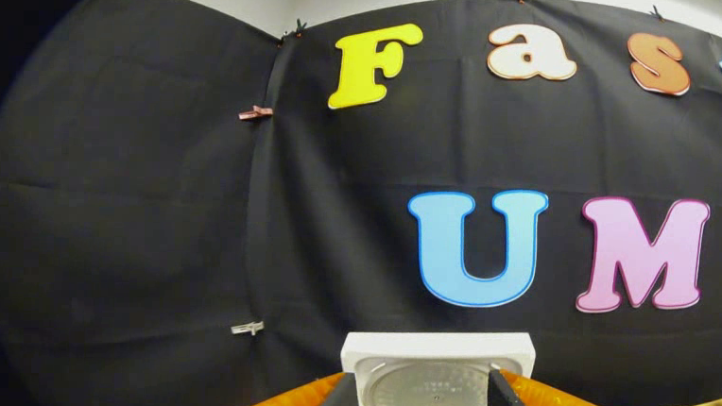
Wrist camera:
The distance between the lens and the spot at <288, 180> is 91 cm.
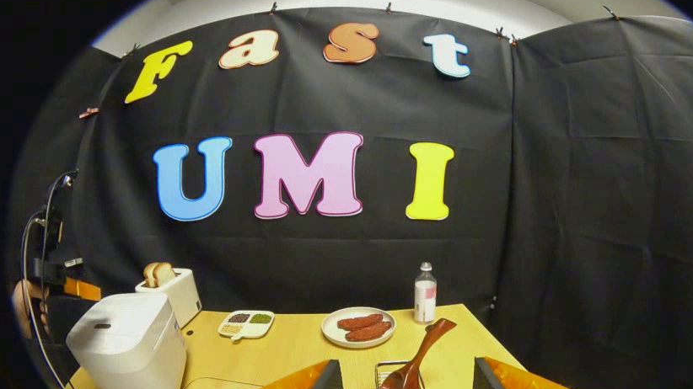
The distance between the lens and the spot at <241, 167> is 87 cm.
